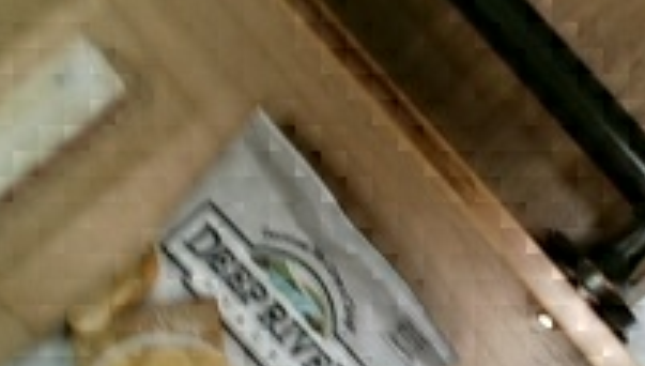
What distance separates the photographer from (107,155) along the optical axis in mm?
437

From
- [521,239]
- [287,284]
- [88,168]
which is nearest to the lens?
[521,239]

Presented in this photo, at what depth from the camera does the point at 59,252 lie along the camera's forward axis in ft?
1.43

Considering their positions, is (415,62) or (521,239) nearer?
(521,239)

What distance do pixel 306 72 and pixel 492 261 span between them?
11.2 centimetres

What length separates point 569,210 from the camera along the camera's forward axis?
1.347 feet

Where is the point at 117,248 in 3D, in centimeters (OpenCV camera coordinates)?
(-8.6, 2.8, 43.2)

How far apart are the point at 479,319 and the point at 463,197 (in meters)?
0.09

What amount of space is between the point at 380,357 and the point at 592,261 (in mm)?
96

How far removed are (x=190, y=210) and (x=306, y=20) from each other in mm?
102

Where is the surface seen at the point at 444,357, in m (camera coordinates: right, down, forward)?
(0.048, 0.069, 0.387)

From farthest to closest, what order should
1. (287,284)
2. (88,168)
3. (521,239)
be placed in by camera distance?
(88,168)
(287,284)
(521,239)

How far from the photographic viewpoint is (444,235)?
40.8cm

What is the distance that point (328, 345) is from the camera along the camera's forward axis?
0.38 meters

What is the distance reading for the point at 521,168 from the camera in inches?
16.40

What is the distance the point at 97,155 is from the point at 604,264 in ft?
0.73

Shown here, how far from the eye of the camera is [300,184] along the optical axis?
40.2cm

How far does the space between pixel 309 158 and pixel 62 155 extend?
4.15 inches

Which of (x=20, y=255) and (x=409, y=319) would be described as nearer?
(x=409, y=319)

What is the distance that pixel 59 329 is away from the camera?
0.40m

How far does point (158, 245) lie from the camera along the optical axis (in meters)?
0.40

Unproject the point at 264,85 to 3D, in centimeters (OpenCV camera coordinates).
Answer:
(-2.4, -4.1, 42.8)
